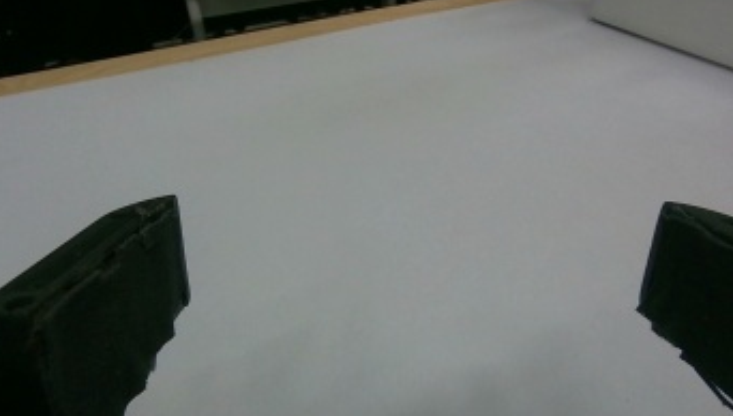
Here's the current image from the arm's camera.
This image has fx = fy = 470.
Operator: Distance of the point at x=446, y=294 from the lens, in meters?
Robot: 0.203
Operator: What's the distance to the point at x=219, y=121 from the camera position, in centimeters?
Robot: 32.0
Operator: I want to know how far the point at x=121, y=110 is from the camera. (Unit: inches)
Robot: 13.2
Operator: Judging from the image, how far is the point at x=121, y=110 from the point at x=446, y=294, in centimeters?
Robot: 27.2
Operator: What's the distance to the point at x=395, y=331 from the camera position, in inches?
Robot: 7.4
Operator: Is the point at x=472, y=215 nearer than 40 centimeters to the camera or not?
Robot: yes
